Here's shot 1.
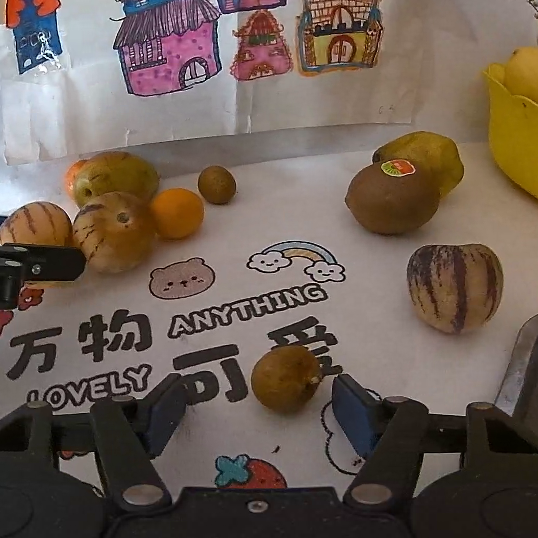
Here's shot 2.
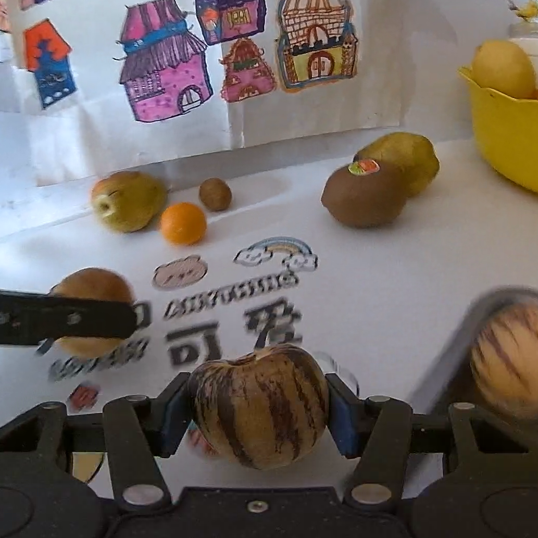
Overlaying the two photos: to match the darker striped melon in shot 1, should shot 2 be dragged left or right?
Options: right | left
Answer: right
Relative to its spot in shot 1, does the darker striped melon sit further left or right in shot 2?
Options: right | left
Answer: left
